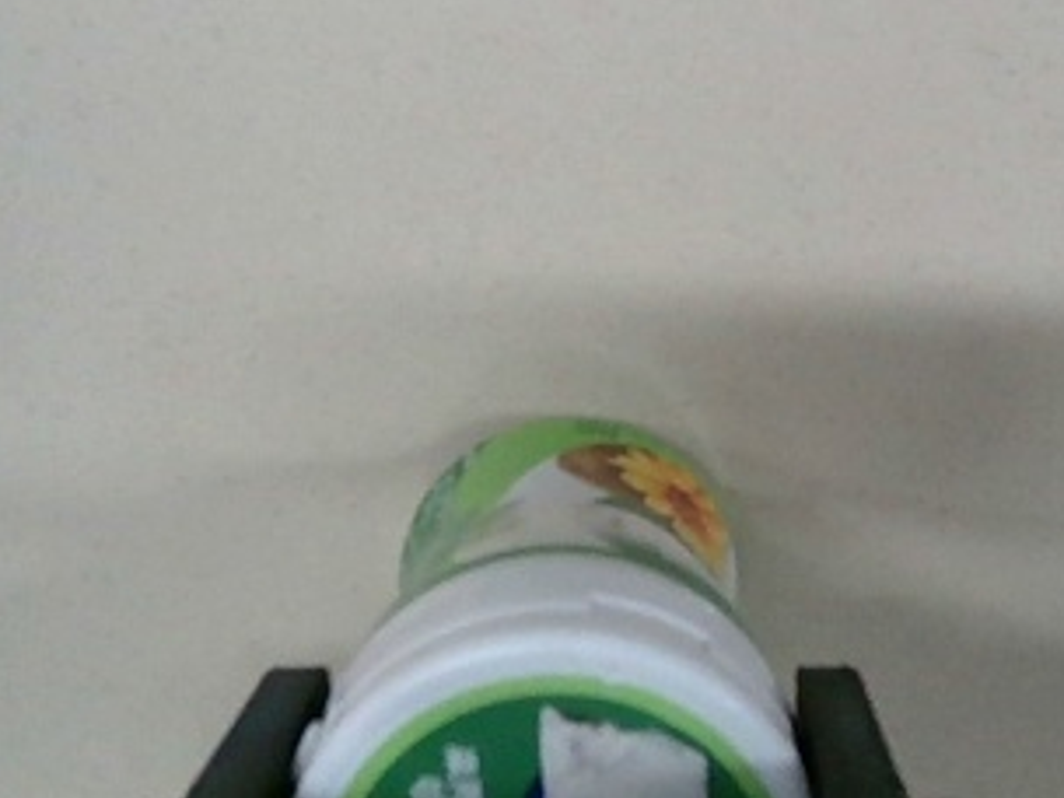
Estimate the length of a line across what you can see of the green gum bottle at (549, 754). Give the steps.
True size ~ 4.7 cm
Opposite edges: (306, 754), (796, 754)
Size in pixels = 796 - 306 = 490 px
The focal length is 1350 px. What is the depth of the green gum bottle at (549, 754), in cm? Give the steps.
Distance from the camera = focal length * true size / size in pixels = 1350 * 4.7 / 490 = 12.9 cm
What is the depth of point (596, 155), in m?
0.205
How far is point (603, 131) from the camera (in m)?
0.204
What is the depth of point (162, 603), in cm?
21.6
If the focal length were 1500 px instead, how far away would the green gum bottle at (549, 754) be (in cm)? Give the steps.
Distance from the camera = focal length * true size / size in pixels = 1500 * 4.7 / 490 = 14.4 cm
